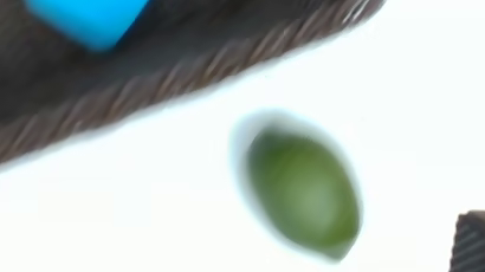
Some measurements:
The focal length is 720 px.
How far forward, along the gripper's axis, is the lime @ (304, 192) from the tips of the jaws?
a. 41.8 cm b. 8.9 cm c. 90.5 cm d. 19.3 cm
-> d.
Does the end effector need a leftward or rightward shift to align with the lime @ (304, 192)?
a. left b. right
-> b.
